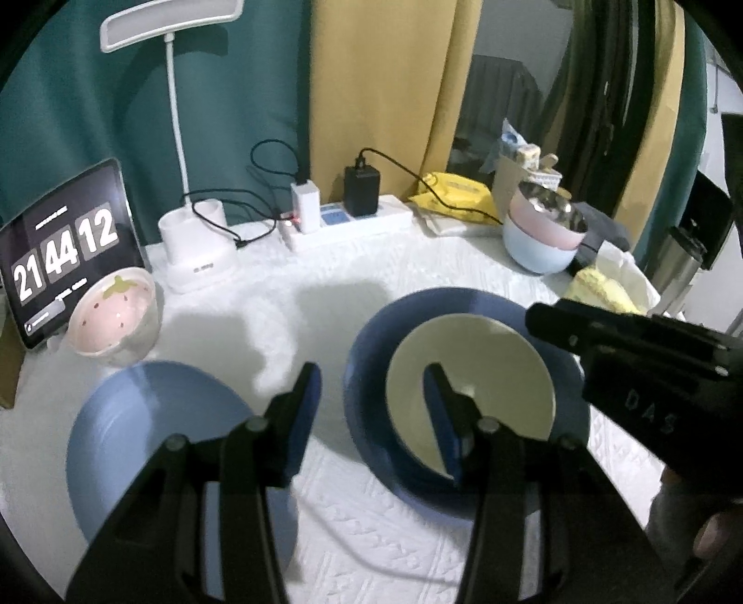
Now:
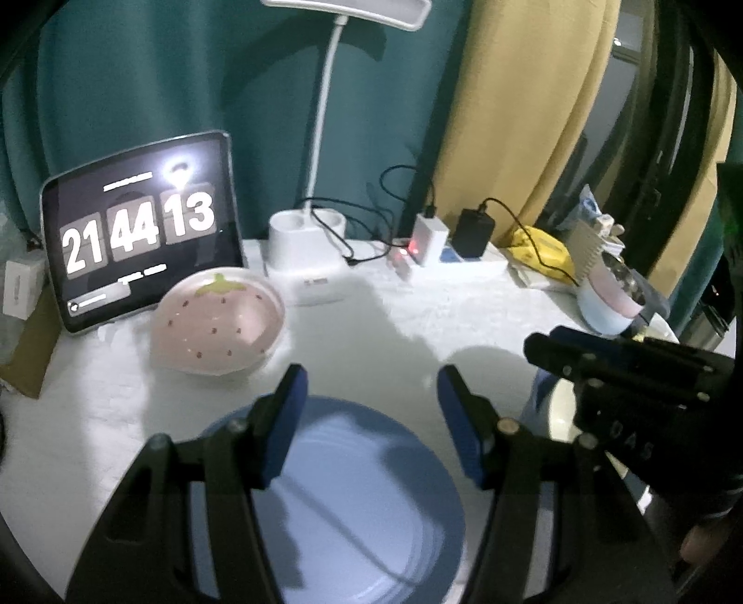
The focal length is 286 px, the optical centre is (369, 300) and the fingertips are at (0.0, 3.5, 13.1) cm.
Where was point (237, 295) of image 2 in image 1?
[134, 291]
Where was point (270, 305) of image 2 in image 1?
[151, 294]
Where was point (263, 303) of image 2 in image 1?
[149, 293]
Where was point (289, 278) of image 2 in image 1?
[181, 268]
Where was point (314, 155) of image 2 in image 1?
[180, 157]
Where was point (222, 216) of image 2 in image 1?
[122, 227]
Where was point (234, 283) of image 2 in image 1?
[129, 281]
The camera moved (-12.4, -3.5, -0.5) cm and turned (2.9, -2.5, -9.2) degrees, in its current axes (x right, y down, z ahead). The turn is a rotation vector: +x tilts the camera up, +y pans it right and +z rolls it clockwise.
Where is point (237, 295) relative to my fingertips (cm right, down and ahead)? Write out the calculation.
In image 1: (134, 291)
Lens distortion: too large to triangulate
Estimated depth ≈ 26.2 cm
Right of the camera ≈ -13.0 cm
Down from the camera ≈ -0.5 cm
From the fingertips = (right, down, depth) - fingertips = (-13.0, -0.5, 26.2) - (0.0, 3.5, 13.1) = (-13.0, -4.0, 13.1) cm
Between the fingers? no
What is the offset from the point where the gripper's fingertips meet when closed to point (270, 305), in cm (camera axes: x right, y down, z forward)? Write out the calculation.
In image 1: (151, 294)
Lens distortion: too large to triangulate
Estimated depth ≈ 25.2 cm
Right of the camera ≈ -9.1 cm
Down from the camera ≈ 0.5 cm
From the fingertips = (right, down, depth) - fingertips = (-9.1, 0.5, 25.2) - (0.0, 3.5, 13.1) = (-9.1, -3.0, 12.1) cm
Between the fingers? no
